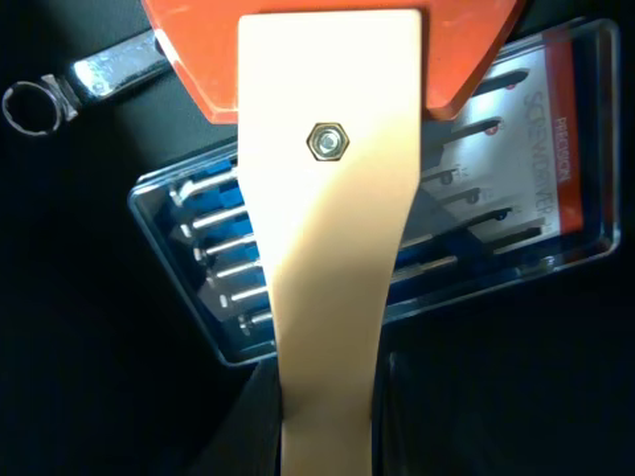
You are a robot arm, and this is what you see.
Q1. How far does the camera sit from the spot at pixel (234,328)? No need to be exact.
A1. 14 centimetres or so.

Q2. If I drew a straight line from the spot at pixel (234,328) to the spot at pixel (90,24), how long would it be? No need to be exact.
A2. About 10 centimetres apart.

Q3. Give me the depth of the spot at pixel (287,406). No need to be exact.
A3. Close to 8 centimetres.

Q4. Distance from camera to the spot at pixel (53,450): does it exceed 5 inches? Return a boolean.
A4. False

